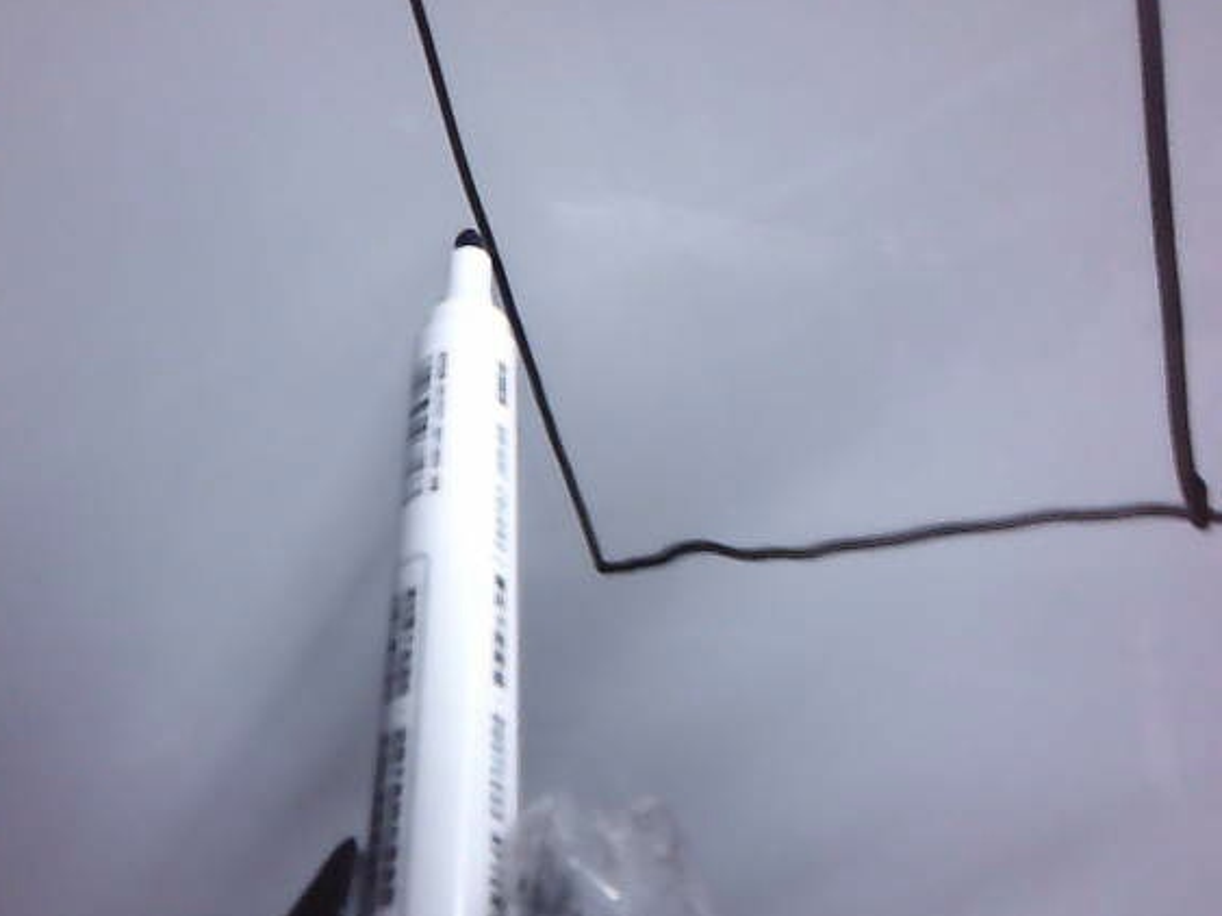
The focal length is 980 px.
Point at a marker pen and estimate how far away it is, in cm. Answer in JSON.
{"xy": [452, 652], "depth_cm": 10.2}
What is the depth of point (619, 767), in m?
0.215
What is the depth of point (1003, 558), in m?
0.159
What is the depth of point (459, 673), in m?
0.101
